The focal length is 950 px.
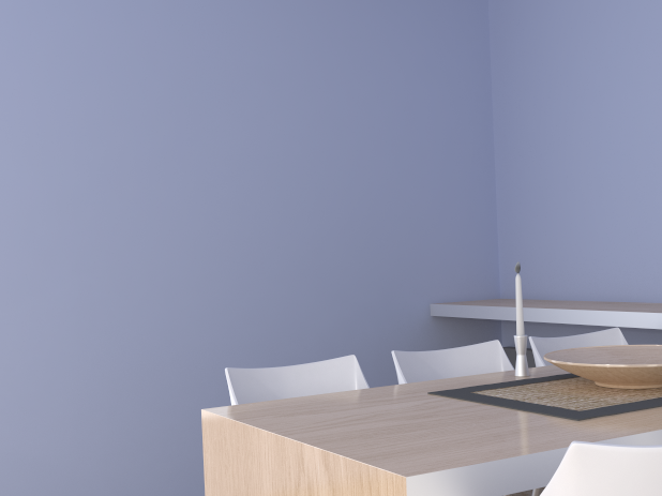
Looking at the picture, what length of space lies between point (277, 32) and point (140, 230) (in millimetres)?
1159

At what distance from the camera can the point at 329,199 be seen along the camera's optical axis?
4.64 metres

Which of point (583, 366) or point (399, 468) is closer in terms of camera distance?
point (399, 468)

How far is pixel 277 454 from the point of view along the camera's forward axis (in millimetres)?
2094

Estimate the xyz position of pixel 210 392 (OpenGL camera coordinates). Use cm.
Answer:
(-54, -66, -433)

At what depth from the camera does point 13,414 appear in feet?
12.9

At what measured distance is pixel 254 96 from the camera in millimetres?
4474

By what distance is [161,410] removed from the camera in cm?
422

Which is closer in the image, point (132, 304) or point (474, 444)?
point (474, 444)

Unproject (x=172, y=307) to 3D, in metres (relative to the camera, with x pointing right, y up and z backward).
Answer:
(-0.70, -0.27, -4.26)

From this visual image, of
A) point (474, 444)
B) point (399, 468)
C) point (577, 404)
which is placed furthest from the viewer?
point (577, 404)

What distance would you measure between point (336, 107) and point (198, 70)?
72cm

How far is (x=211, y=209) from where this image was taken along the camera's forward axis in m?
4.36

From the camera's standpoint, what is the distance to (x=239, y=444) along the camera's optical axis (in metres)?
2.29

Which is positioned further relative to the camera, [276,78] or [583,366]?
[276,78]

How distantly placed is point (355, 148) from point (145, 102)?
1063 mm

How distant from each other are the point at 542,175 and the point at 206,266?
5.76 feet

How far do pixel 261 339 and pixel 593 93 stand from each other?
1.94 meters

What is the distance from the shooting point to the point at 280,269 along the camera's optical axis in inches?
178

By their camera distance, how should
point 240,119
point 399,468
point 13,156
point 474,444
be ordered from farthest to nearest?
point 240,119
point 13,156
point 474,444
point 399,468

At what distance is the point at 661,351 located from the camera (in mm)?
2731

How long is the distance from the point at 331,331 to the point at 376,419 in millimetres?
2408

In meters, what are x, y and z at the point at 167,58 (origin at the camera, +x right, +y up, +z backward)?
(-0.72, 0.84, -4.28)
